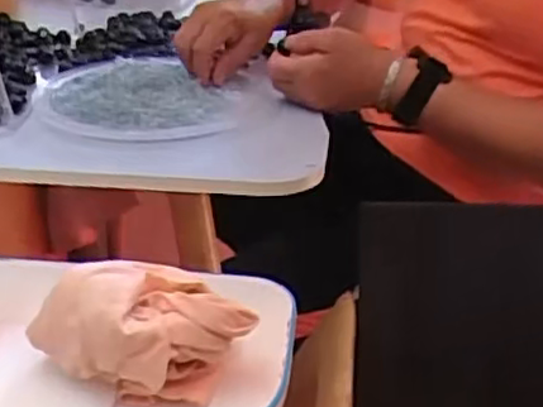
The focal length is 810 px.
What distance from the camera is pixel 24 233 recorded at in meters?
1.471

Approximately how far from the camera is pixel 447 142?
0.788 metres

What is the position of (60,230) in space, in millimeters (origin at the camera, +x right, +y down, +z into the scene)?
(-403, 52, 1532)

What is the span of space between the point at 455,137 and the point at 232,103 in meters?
0.226

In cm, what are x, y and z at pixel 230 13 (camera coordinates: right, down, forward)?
(-4.3, -19.9, 85.4)

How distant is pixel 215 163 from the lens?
0.741m

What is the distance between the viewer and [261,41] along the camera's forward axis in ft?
2.964

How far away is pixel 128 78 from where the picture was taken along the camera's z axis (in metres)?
0.823

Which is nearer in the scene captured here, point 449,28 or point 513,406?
point 513,406

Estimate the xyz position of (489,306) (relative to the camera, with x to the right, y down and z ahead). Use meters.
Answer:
(0.197, 0.094, 0.735)

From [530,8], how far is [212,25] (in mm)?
313

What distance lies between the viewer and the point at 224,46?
2.887 ft

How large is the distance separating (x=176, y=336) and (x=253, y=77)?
1.499 ft

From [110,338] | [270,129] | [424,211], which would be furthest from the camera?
[270,129]

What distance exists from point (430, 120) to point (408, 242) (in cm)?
14.2

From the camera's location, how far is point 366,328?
2.418 ft

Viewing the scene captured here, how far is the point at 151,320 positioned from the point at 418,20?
0.535m

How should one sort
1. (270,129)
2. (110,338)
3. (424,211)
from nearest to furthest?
(110,338) < (424,211) < (270,129)

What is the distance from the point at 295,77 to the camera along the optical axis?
805 millimetres

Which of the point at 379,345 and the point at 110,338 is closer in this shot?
the point at 110,338

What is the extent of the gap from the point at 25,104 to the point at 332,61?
306mm

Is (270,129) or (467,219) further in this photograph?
(270,129)

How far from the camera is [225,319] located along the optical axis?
53.4cm
